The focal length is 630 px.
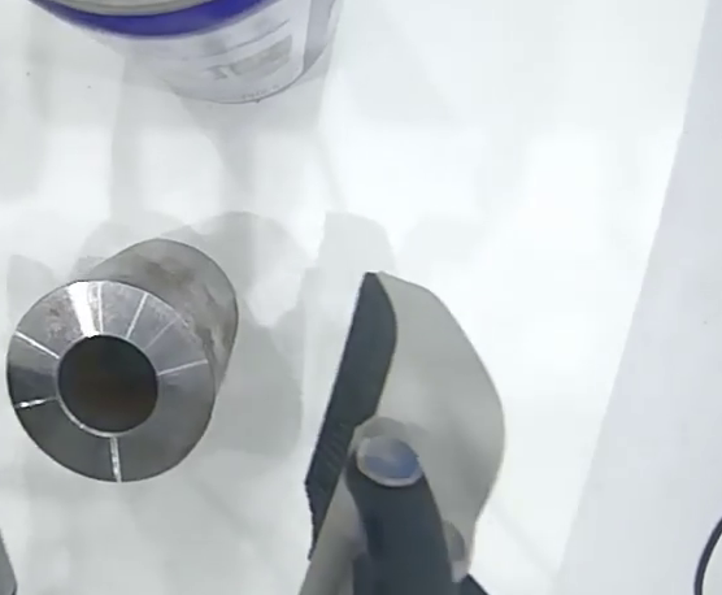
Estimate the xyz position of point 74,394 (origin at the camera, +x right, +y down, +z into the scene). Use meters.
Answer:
(-0.043, 0.016, 0.091)

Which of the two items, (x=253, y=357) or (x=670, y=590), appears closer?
(x=253, y=357)

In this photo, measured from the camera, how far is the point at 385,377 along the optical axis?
9.4 centimetres

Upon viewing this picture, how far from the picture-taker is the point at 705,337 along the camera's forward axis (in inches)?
29.64

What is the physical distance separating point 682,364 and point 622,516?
0.609 ft

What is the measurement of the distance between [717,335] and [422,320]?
2.432 feet

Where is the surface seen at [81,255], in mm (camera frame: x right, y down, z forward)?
(-69, -9, 148)

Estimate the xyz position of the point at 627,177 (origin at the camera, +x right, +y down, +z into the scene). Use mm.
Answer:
(56, -25, 152)

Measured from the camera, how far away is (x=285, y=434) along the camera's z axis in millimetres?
162

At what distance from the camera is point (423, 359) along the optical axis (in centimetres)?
9.7

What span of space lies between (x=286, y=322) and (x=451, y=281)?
0.040m

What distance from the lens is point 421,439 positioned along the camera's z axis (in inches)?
3.51

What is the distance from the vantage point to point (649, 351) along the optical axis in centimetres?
75.4

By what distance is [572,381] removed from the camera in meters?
0.163

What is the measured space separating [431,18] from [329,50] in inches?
0.88

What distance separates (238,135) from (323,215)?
2.7 cm

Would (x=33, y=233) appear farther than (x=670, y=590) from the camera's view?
No

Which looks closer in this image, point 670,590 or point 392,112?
point 392,112

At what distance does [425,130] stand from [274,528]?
0.107 metres

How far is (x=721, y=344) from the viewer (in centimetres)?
75.6

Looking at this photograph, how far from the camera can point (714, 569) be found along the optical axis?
0.825 m
